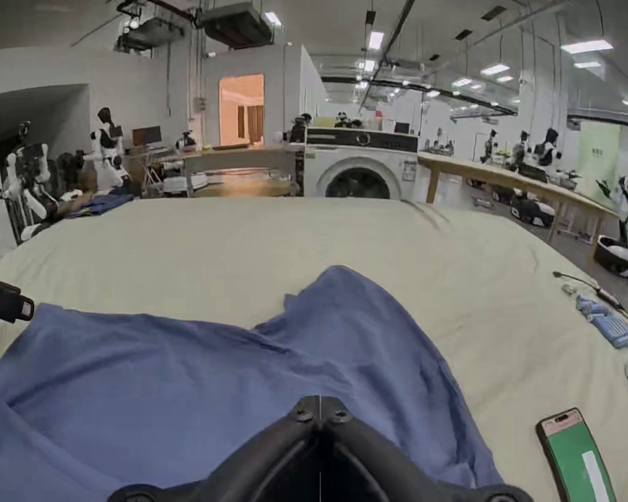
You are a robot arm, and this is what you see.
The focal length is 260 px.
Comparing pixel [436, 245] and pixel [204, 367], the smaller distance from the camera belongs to pixel [204, 367].
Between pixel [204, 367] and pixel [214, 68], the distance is 709 cm.
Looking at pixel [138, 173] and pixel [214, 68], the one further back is pixel [214, 68].
